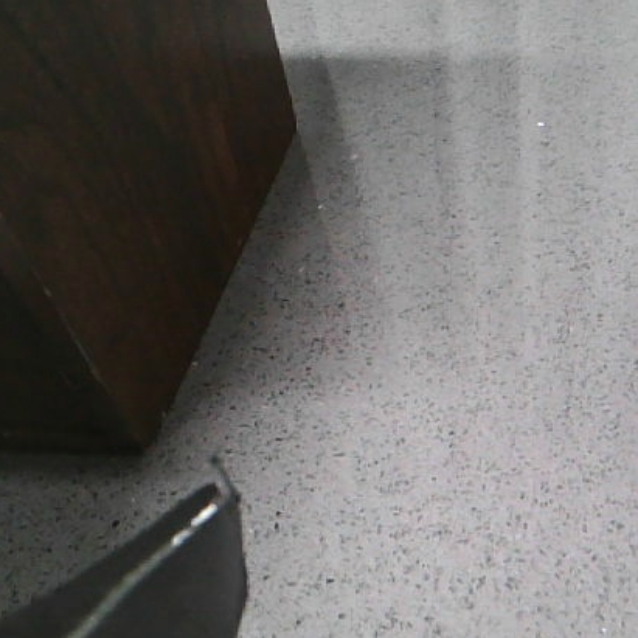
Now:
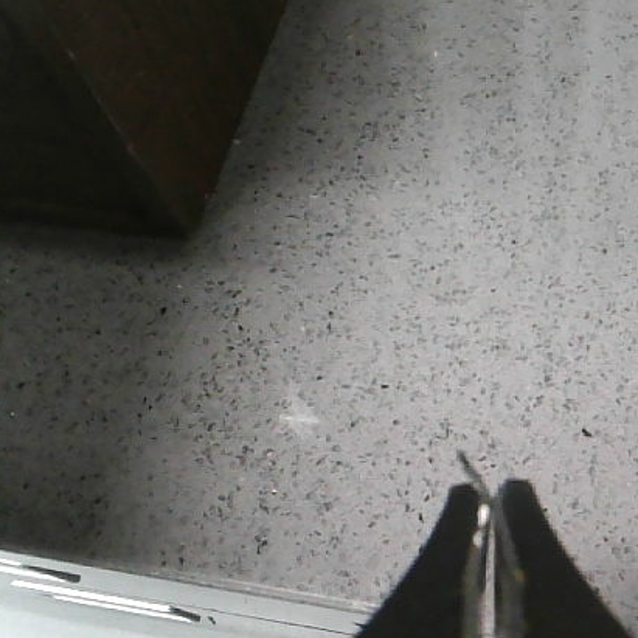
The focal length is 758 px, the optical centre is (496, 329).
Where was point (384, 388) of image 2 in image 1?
[329, 583]
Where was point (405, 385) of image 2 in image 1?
[351, 578]
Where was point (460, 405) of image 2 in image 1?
[404, 593]
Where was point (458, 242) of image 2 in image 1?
[400, 437]
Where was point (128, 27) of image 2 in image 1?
[100, 268]
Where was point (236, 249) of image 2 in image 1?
[189, 460]
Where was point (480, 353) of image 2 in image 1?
[423, 539]
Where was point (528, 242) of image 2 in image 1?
[465, 433]
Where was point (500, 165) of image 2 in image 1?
[436, 366]
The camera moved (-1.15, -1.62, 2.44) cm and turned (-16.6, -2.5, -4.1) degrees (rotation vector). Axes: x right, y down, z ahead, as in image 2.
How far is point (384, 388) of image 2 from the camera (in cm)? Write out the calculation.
In image 1: (329, 583)
Lens distortion: small
Corrected for the turn = (329, 583) rotated by (16.6, 2.5, 4.1) degrees = (362, 343)
Parallax in y = 343 − 388 = -45 px
Pixels from centre = 343 − 329 = 14 px
Depth = (focal length × move down − pixels from centre × move ahead) ÷ parallax = (758 × (-1.62) − 14 × 2.44) ÷ (-45) = (-1227.96 − 34.16) ÷ (-45) = -1262.12 ÷ (-45) = 28.0 cm
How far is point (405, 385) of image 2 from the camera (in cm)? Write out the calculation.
In image 1: (351, 578)
Lens distortion: small
Corrected for the turn = (351, 578) rotated by (16.6, 2.5, 4.1) degrees = (382, 340)
Parallax in y = 340 − 385 = -45 px
Pixels from centre = 340 − 329 = 11 px
Depth = (focal length × move down − pixels from centre × move ahead) ÷ parallax = (758 × (-1.62) − 11 × 2.44) ÷ (-45) = (-1227.96 − 26.84) ÷ (-45) = -1254.8 ÷ (-45) = 27.9 cm
